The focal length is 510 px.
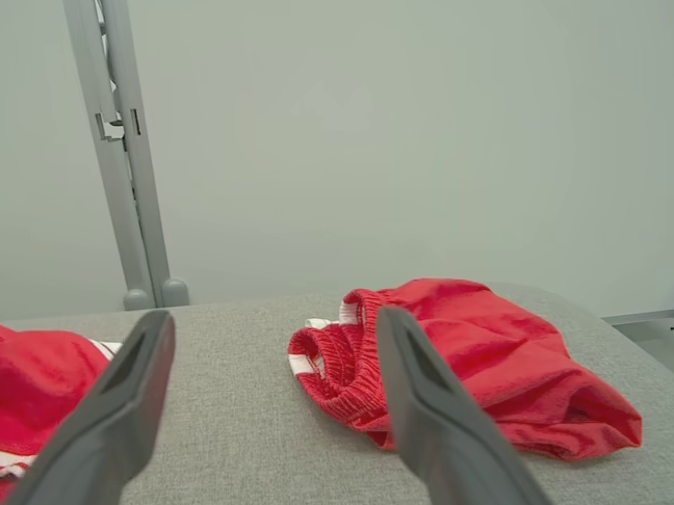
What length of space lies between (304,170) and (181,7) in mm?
262

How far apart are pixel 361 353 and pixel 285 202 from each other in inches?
19.03

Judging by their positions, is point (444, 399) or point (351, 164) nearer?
point (444, 399)

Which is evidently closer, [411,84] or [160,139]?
[160,139]

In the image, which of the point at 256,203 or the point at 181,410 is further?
the point at 256,203

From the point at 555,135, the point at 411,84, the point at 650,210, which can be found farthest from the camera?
the point at 650,210

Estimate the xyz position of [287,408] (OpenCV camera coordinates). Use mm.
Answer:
(-30, 97, 310)

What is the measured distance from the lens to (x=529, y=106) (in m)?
0.785

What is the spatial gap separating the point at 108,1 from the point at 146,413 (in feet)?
2.166

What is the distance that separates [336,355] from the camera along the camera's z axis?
320mm

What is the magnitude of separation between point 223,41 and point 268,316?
400 millimetres

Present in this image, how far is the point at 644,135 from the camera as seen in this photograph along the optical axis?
84.8cm

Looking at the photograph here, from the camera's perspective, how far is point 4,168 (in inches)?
24.53

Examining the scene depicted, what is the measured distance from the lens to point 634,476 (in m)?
0.286

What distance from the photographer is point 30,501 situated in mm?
57

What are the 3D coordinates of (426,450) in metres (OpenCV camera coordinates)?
(0.014, 0.030, 0.079)

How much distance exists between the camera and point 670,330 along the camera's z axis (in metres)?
1.042

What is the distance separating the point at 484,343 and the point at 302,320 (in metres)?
0.152

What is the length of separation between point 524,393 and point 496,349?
4.8 cm

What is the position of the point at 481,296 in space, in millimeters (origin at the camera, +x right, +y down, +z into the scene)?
(104, 33, 396)

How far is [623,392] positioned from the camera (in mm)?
357

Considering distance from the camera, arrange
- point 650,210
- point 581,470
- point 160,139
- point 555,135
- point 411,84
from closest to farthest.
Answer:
point 581,470
point 160,139
point 411,84
point 555,135
point 650,210

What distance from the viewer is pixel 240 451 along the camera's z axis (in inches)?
10.81
